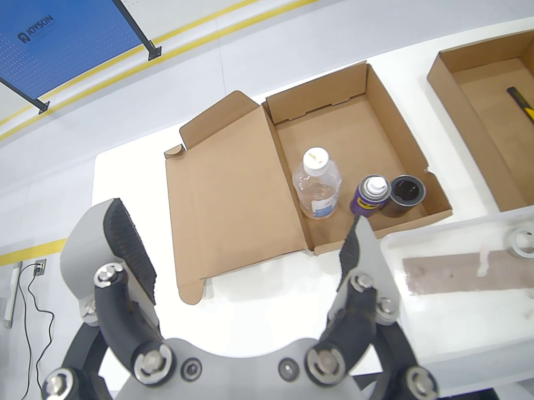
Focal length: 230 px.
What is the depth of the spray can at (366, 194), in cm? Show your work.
Real size ≈ 4.3 cm
Opposite edges: (356, 190), (385, 202)
Size in the image = sqrt((385 - 356)^2 + (202 - 190)^2) = 31 px
Distance = focal length * real size / size in the image = 230 * 4.3 / 31 = 31.9 cm
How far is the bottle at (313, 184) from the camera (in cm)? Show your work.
Real size ≈ 6.2 cm
Opposite edges: (296, 190), (340, 176)
Size in the image = sqrt((340 - 296)^2 + (190 - 176)^2) = 46 px
Distance = focal length * real size / size in the image = 230 * 6.2 / 46 = 31.0 cm
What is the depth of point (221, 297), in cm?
44.4
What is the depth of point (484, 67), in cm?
42.2
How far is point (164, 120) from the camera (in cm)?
176.5
